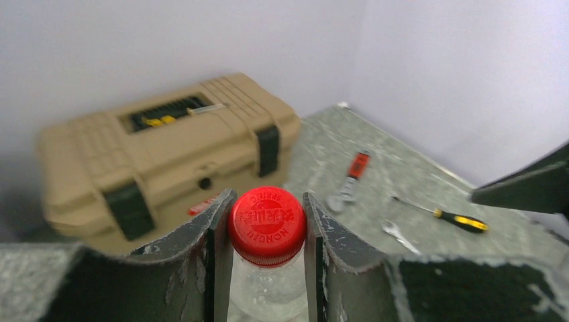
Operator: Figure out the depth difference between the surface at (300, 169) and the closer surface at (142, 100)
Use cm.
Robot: 18.4
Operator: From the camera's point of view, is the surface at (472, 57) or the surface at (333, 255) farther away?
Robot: surface at (472, 57)
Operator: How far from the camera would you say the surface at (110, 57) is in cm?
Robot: 52.4
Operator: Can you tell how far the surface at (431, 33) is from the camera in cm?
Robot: 71.6
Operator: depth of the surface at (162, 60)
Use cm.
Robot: 58.3
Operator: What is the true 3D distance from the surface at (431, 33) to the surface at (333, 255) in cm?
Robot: 81.4
